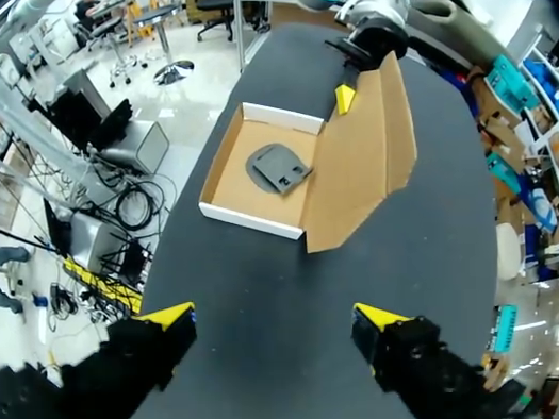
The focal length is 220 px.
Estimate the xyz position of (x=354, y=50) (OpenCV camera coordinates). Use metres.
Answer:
(0.111, -0.236, 0.254)

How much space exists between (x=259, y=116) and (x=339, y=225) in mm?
252

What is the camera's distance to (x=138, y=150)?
33.79 inches

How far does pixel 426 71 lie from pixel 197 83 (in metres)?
1.543

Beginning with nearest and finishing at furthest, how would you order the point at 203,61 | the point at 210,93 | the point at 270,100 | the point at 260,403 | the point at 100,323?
the point at 260,403 → the point at 270,100 → the point at 100,323 → the point at 210,93 → the point at 203,61

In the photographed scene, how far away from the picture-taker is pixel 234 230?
1.044ft

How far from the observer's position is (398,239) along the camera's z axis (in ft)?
1.081

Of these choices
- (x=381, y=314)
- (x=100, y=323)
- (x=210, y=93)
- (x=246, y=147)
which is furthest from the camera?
(x=210, y=93)

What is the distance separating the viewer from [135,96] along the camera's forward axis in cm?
142.2

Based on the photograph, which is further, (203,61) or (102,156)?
(203,61)

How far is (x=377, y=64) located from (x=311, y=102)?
173mm

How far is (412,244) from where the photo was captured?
0.329 meters

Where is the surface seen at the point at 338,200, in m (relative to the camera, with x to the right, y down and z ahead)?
(0.062, -0.010, 0.231)

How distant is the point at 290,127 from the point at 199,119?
1.165m

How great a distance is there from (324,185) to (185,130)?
1282mm

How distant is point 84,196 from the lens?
837 mm

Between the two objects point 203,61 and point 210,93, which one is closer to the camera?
point 210,93

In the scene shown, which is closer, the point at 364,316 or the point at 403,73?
the point at 364,316

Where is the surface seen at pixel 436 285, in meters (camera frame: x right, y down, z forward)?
(0.279, 0.129, 0.307)

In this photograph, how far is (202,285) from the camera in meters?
0.288

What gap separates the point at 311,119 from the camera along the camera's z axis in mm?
348

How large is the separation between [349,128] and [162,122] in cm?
146.3

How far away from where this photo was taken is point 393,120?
6.55 inches
